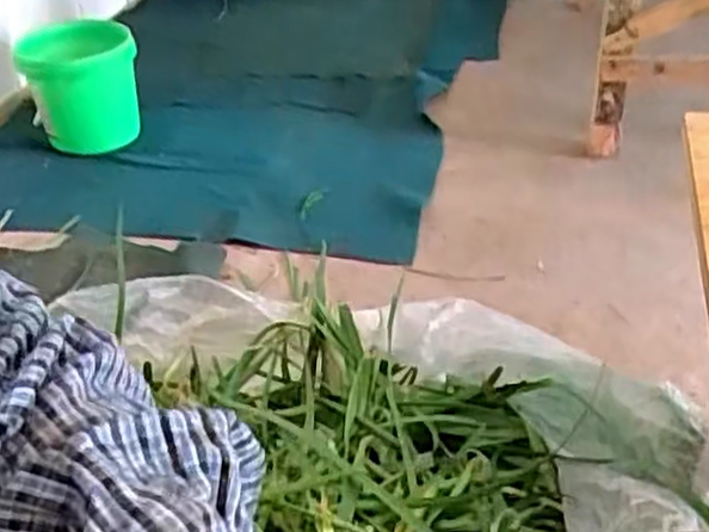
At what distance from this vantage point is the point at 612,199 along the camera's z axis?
49.91 inches

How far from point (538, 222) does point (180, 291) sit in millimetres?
694

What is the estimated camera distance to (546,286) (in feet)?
3.764

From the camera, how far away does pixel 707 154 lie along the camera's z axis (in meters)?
0.480

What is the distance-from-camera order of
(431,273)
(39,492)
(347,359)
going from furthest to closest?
(431,273)
(347,359)
(39,492)

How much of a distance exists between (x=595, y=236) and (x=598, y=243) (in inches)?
0.67

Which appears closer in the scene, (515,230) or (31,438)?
(31,438)

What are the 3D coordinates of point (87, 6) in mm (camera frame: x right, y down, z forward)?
(-506, -493, 1666)

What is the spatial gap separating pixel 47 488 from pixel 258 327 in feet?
1.622

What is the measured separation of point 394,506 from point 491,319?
6.79 inches

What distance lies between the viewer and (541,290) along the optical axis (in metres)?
1.142

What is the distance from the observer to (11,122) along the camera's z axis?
1.538m

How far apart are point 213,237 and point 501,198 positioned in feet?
1.408

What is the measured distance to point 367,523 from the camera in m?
0.560

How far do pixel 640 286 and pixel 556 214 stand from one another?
0.571 ft

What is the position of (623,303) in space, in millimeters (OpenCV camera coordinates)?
(353, 49, 1125)

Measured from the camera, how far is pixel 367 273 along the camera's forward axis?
121.1cm

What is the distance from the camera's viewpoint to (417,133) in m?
1.456

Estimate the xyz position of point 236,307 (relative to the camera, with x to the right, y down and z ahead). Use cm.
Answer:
(-9.8, 3.4, 72.4)

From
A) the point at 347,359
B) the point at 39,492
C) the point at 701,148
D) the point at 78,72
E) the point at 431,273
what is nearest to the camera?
the point at 39,492

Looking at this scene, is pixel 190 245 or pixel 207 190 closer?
pixel 190 245

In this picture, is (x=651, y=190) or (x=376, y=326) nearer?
(x=376, y=326)

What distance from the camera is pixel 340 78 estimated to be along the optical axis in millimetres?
1509
